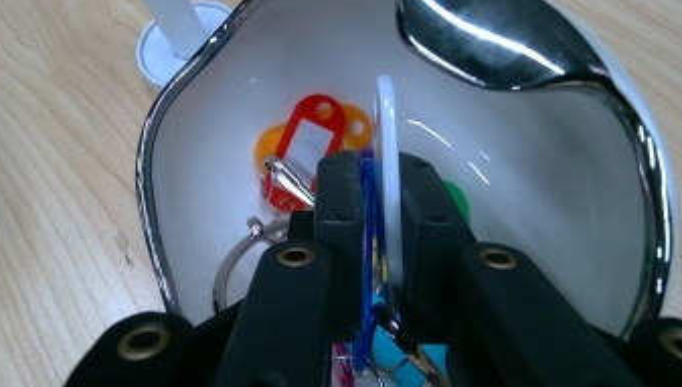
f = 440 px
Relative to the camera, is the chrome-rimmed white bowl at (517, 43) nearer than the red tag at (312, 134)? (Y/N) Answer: Y
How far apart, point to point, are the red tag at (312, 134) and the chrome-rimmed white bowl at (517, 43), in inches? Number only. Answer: 3.3
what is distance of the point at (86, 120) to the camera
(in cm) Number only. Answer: 23.1
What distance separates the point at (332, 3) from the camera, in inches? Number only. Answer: 4.7
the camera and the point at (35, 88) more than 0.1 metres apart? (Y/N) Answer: Y
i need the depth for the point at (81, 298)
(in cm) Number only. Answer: 19.7
